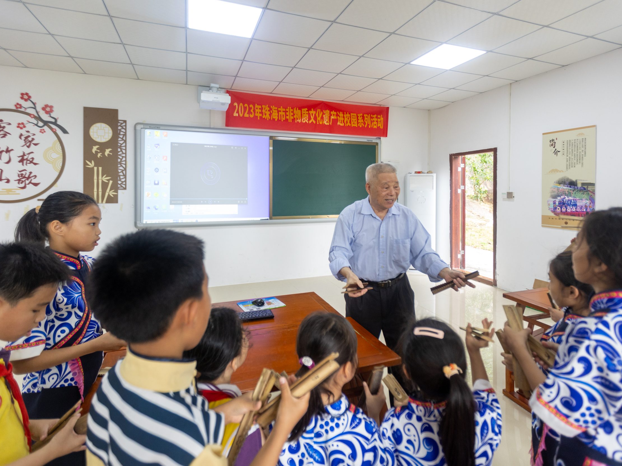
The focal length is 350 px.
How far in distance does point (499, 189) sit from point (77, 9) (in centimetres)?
528

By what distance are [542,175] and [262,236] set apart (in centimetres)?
394

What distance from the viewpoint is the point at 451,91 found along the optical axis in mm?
5166

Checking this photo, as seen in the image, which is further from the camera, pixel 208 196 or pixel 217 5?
pixel 208 196

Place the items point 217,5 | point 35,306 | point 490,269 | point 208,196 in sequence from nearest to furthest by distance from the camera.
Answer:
point 35,306, point 217,5, point 208,196, point 490,269

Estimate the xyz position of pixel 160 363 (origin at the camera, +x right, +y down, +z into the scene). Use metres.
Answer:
(-0.27, 0.24, 0.64)

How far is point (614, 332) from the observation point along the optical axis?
0.78 meters

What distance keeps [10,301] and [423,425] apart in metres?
1.23

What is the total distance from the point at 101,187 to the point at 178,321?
4.70 meters

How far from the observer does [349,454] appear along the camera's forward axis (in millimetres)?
1034

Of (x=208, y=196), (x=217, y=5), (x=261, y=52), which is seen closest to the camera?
(x=217, y=5)

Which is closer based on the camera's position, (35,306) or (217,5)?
(35,306)

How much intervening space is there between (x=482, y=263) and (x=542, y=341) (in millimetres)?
5813

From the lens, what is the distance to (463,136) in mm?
5641

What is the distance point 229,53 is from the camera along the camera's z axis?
3786mm

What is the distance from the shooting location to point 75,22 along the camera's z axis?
315cm

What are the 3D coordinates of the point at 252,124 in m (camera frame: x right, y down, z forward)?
(-0.85, -1.59, 5.15)

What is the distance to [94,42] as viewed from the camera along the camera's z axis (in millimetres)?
3554

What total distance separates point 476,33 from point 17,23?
4227 millimetres

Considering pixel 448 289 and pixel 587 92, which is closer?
pixel 587 92

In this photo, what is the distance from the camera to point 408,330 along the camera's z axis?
1162 mm

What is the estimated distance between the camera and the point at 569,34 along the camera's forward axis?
3307 millimetres

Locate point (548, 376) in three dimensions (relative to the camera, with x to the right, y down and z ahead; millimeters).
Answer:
(573, 345, 831)
